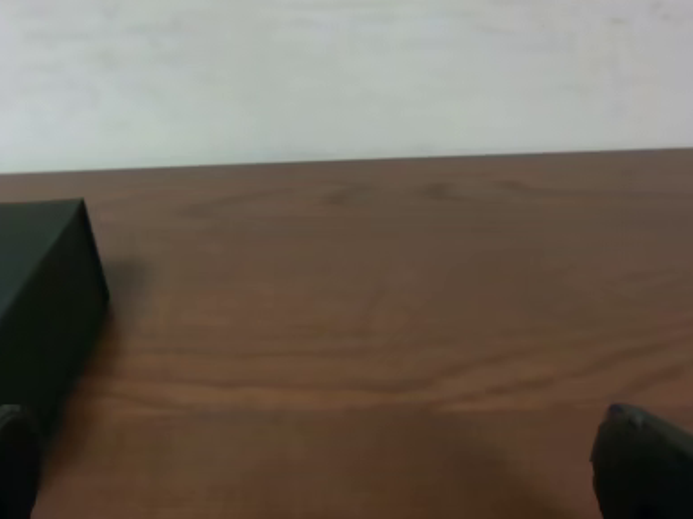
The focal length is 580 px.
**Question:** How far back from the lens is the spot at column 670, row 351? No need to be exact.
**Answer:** About 0.37m

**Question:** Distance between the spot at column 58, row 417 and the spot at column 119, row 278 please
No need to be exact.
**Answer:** About 0.14m

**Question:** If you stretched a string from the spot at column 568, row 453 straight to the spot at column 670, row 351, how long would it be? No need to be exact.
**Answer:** About 0.11m

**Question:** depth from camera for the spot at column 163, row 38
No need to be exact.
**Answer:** About 0.56m

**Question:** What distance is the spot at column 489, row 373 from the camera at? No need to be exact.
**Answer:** About 0.35m

